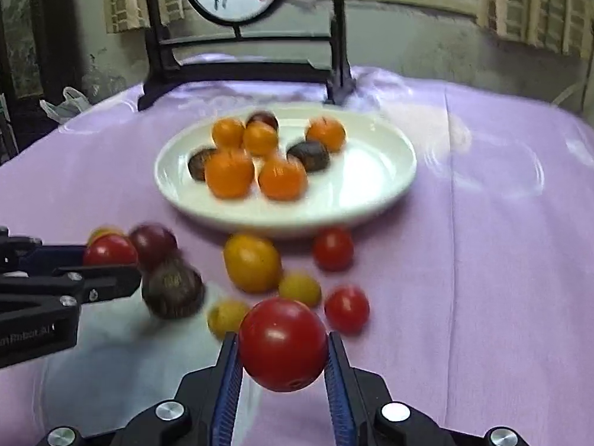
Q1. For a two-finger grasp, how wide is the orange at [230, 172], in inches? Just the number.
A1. 1.8

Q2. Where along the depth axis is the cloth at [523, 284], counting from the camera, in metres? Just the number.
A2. 0.236

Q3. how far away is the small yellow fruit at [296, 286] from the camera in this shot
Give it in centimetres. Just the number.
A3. 23.4

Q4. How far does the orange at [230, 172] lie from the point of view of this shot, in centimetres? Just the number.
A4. 31.3

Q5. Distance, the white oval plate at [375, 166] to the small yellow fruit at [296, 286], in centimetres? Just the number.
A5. 19.2

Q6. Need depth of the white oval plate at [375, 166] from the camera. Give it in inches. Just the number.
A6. 14.3

